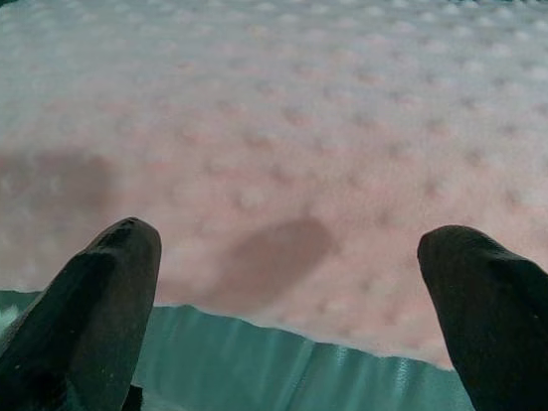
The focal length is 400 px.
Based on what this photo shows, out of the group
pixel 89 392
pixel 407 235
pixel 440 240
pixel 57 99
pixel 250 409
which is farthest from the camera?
pixel 250 409

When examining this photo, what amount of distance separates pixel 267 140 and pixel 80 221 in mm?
83

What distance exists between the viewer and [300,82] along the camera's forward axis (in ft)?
0.549

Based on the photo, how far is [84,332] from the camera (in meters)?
0.061

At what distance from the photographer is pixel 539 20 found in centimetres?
19.0

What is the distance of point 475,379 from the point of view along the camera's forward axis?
0.081 m

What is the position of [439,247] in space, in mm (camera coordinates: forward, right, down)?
(98, 39, 10)

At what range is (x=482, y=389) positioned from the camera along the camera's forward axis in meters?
0.079

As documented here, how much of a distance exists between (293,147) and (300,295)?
0.056m

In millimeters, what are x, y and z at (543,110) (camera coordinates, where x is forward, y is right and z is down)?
(156, 101, -36)

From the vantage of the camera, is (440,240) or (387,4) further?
(387,4)

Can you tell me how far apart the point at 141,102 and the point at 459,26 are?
0.146 metres

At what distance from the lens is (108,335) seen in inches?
2.69

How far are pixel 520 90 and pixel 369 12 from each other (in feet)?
0.244

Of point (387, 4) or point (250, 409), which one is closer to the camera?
point (387, 4)

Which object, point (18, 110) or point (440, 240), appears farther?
point (18, 110)

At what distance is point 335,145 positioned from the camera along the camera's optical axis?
153 mm

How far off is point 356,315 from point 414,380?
117 millimetres

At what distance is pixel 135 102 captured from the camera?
0.564 feet

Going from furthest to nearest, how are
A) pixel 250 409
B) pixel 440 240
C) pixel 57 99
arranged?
pixel 250 409 → pixel 57 99 → pixel 440 240

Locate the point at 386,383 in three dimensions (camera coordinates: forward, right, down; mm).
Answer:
(238, 66, 105)

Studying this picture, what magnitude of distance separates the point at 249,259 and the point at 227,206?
0.85 inches

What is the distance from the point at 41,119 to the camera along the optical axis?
0.581 feet
